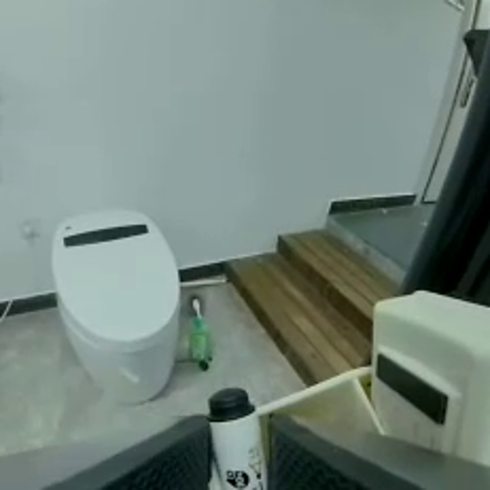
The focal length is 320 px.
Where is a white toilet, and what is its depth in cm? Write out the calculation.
Location: (117, 285)
Edges: (62, 315), (178, 298)
Apparent size = √((178 - 62)² + (315 - 298)²) = 117 px
Physical size ≈ 34.8 cm
Depth = focal length × physical size / apparent size = 320 × 34.8 / 117 = 95.2 cm
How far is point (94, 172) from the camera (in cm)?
124.6
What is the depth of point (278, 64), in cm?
133.8
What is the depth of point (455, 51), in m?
1.736
